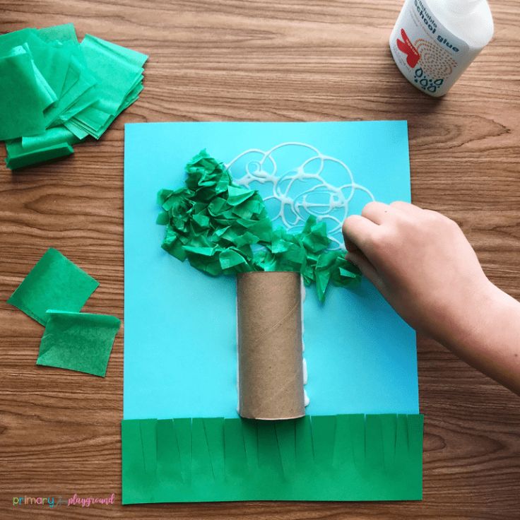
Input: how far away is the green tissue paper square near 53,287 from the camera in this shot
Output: Approximately 635 millimeters.
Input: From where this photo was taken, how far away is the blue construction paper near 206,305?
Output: Approximately 636 millimeters.
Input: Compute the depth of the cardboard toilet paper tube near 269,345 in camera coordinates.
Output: Approximately 604 millimeters.
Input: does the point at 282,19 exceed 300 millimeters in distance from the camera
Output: Yes.
